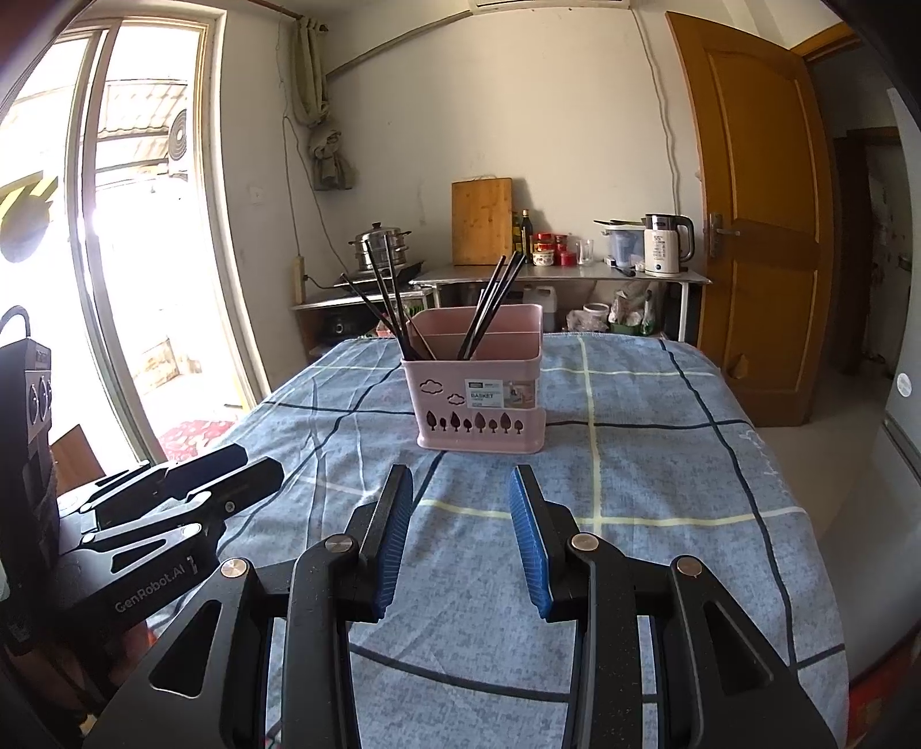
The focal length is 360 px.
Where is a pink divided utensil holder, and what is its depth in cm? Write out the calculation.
Location: (478, 404)
Edges: (408, 382), (538, 378)
Apparent size = sqrt((538 - 408)**2 + (382 - 378)**2) = 130 px
Real size ~ 13.8 cm
Depth = focal length * real size / apparent size = 360 * 13.8 / 130 = 38.2 cm
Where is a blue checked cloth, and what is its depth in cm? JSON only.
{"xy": [654, 456], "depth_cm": 33.0}
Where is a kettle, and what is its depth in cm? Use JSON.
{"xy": [660, 238], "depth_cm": 105.8}
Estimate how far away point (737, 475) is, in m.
0.272
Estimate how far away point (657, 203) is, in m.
1.341
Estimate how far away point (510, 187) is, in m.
1.488
